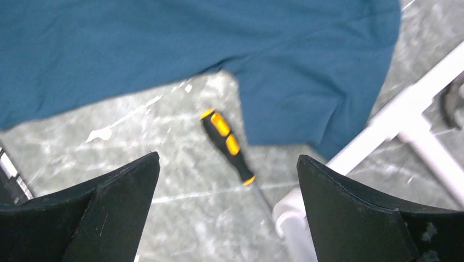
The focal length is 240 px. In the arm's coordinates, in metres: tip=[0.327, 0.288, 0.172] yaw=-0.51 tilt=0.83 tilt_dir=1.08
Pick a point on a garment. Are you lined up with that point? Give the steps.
Garment: pixel (91, 50)
Spot straight below the gripper: (234, 140)
Offset right in the picture ≈ -0.174 m
Offset up in the picture ≈ 0.110 m
Picture right, in the arm's axes = (cos(yaw), sin(yaw)) = (cos(-0.51), sin(-0.51)) = (0.873, -0.488)
Picture up, in the arm's axes = (-sin(yaw), cos(yaw)) = (0.488, 0.873)
Move = offset right * picture right + offset up * picture up = -0.174 * (0.873, -0.488) + 0.110 * (0.488, 0.873) = (-0.098, 0.181) m
Goal = tip + move = (0.327, 0.288) + (-0.098, 0.181) = (0.229, 0.469) m
Distance to move = sqrt((-0.098)^2 + 0.181^2) = 0.206 m
Lined up (within 0.02 m)? 0.206 >= 0.02, so no
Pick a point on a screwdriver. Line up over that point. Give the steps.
Screwdriver: pixel (218, 130)
Spot straight below the gripper: (234, 140)
Offset right in the picture ≈ -0.019 m
Offset up in the picture ≈ 0.012 m
Picture right, in the arm's axes = (cos(yaw), sin(yaw)) = (cos(-0.51), sin(-0.51)) = (0.873, -0.488)
Picture up, in the arm's axes = (-sin(yaw), cos(yaw)) = (0.488, 0.873)
Move = offset right * picture right + offset up * picture up = -0.019 * (0.873, -0.488) + 0.012 * (0.488, 0.873) = (-0.011, 0.020) m
Goal = tip + move = (0.327, 0.288) + (-0.011, 0.020) = (0.316, 0.308) m
Distance to move = sqrt((-0.011)^2 + 0.020^2) = 0.023 m
Already lined up (within 0.02 m)? 0.023 >= 0.02, so no
